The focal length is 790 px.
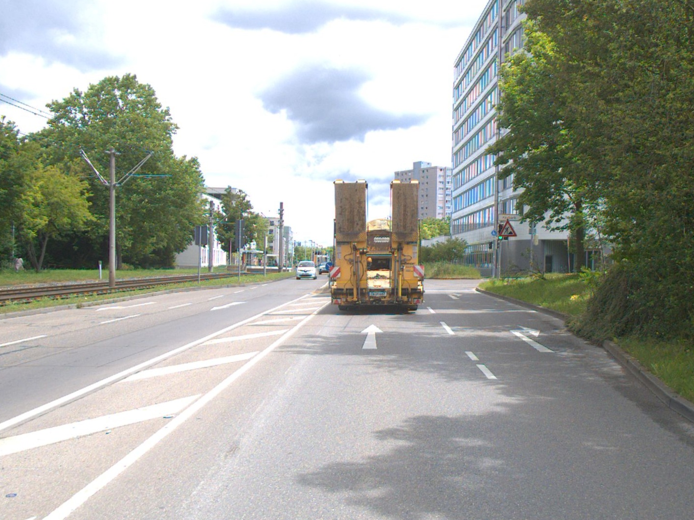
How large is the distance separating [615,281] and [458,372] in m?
6.45

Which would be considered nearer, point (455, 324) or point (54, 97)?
point (455, 324)

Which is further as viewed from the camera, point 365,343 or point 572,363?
point 365,343

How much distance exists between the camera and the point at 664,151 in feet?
33.2

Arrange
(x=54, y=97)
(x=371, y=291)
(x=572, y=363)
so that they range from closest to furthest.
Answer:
(x=572, y=363) < (x=371, y=291) < (x=54, y=97)

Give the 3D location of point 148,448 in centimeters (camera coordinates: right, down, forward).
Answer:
(-158, 143, 641)

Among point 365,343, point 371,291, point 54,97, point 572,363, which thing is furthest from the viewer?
point 54,97

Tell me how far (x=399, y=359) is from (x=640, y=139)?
5.03 meters

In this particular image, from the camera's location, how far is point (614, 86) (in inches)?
469

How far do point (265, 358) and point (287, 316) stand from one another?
7.88m

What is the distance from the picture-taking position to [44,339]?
14571 millimetres

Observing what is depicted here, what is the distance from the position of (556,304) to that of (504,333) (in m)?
5.82

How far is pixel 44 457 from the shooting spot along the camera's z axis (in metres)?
6.11

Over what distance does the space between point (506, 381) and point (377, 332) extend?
236 inches

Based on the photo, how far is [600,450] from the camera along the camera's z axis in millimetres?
6411

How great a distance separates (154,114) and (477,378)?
6969 centimetres

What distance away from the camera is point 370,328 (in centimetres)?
1664

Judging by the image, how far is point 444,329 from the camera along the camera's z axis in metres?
16.5

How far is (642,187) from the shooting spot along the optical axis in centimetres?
1185

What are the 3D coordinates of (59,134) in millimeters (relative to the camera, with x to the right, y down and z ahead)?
(-26794, -11171, 75562)

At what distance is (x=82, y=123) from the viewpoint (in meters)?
72.2

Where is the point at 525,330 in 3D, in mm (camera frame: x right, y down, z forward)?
(3703, 1401, 16174)

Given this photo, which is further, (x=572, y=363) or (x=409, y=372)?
(x=572, y=363)
